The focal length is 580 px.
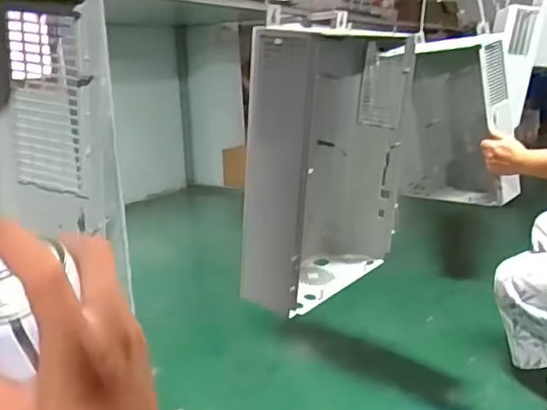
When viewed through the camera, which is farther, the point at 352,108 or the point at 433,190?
the point at 433,190

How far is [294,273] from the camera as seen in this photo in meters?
0.858

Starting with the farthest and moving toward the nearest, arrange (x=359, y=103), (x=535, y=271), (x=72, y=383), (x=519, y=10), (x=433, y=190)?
1. (x=519, y=10)
2. (x=433, y=190)
3. (x=535, y=271)
4. (x=359, y=103)
5. (x=72, y=383)

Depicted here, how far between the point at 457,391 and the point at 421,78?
1.055 m

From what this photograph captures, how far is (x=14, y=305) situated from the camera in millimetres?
294

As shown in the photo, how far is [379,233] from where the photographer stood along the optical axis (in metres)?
1.117

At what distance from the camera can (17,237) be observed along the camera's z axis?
0.271 meters

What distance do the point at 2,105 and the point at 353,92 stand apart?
69.8 centimetres

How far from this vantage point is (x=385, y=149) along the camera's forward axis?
42.70 inches

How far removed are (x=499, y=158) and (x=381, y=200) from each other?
0.477 metres

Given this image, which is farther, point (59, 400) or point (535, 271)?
point (535, 271)

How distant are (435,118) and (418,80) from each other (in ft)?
0.391

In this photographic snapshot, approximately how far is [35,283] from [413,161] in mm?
1612

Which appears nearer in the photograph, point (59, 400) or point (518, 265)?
point (59, 400)

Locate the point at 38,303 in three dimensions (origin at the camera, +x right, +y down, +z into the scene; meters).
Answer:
(-0.111, 0.047, 0.276)

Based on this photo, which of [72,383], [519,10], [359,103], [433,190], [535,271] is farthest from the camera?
[519,10]

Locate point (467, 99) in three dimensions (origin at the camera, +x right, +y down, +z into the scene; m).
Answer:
(0.533, -0.290, 1.601)

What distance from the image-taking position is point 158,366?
2.011 metres

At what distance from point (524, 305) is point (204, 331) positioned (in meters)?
1.233

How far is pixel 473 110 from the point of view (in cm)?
159.8

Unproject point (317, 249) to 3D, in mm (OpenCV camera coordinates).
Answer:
(84, 85, 1111)

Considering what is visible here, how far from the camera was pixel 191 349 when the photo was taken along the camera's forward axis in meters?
2.162

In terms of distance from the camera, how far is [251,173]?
34.52 inches
